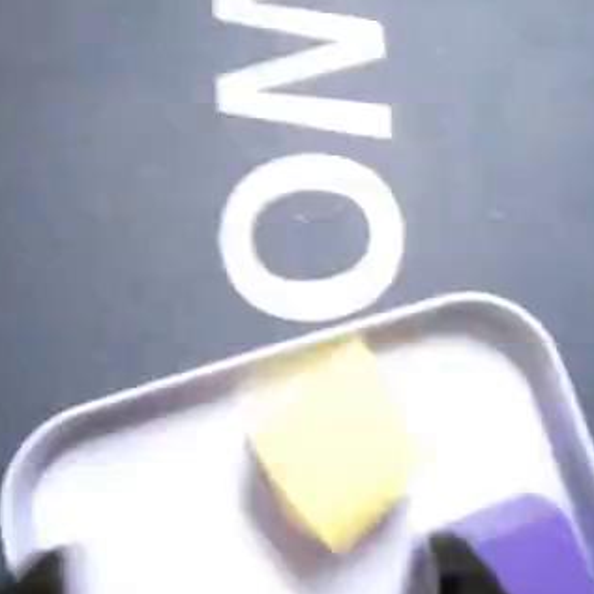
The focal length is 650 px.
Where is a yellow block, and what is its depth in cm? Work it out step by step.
Position in the image: (332, 443)
Edges: (266, 479), (398, 412)
Apparent span = √((398 - 266)² + (479 - 412)²) = 148 px
Real span ≈ 2.7 cm
Depth = focal length × real span / apparent span = 650 × 2.7 / 148 = 11.9 cm
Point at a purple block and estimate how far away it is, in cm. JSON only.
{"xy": [551, 574], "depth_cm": 11.6}
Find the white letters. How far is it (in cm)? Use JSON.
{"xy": [306, 109], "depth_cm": 15.2}
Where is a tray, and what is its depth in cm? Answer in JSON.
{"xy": [568, 401], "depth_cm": 13.3}
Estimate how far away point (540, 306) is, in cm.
14.7
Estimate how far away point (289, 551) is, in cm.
13.3
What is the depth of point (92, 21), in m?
0.153
